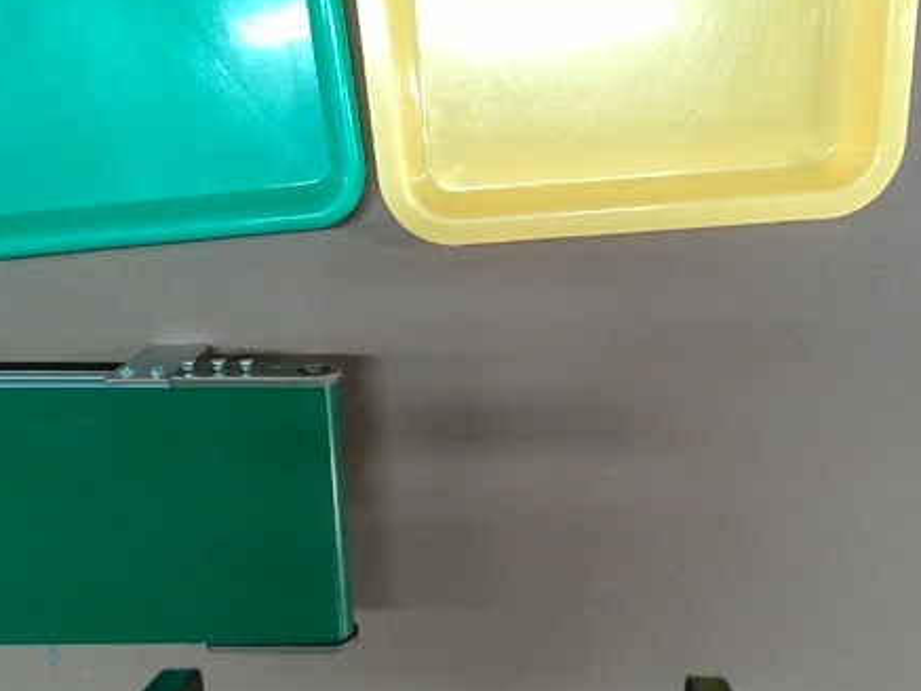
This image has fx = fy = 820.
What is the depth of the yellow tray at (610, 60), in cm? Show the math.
Actual size: about 26.5 cm
Opposite edges: (367, 67), (911, 67)
Size in pixels = 911 - 367 = 544 px
Distance = focal length * actual size / size in pixels = 820 * 26.5 / 544 = 39.9 cm
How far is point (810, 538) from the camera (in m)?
0.51
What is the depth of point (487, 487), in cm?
49.5
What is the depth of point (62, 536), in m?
0.43
